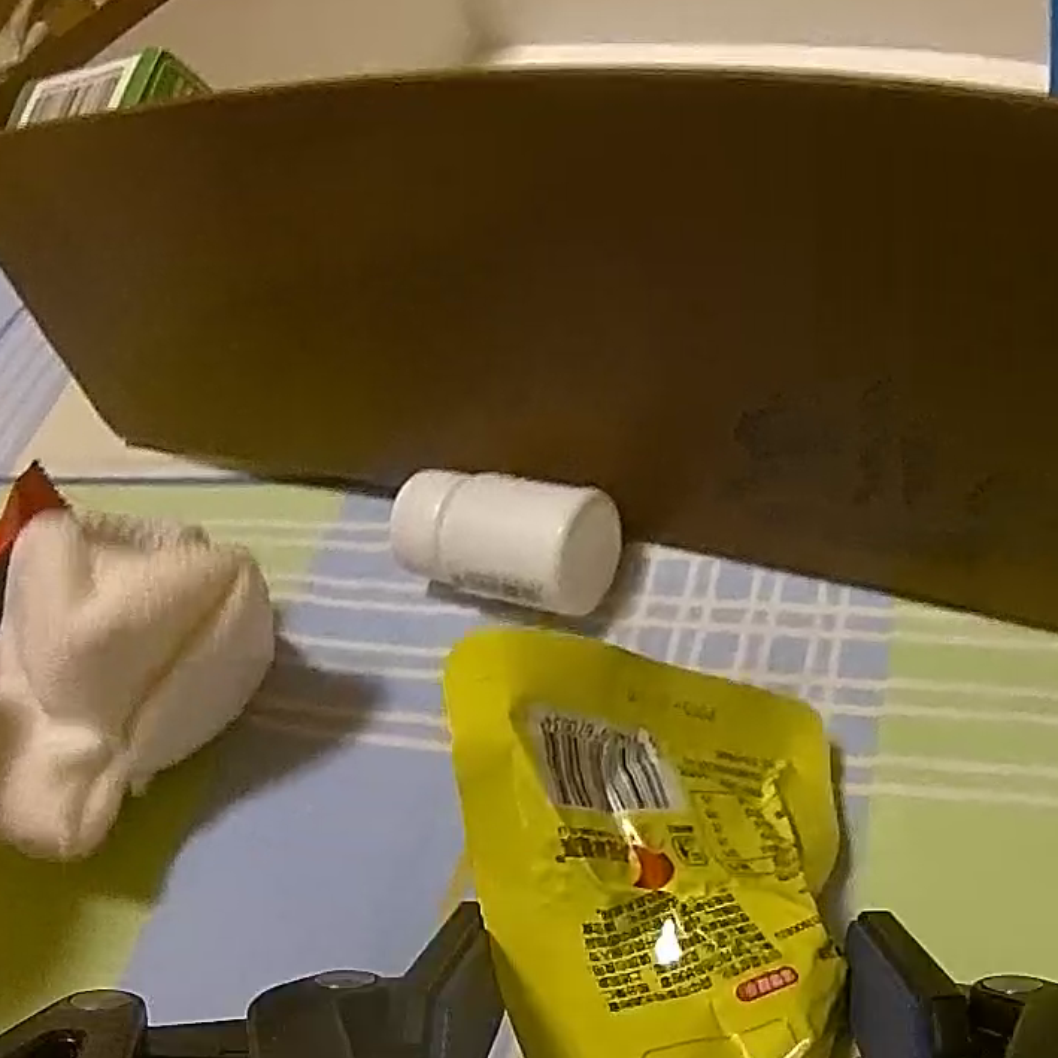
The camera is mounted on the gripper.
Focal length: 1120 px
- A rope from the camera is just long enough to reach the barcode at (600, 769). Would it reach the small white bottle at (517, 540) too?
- no
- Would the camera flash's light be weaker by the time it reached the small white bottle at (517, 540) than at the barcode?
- yes
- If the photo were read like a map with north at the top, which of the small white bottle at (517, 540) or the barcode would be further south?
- the barcode
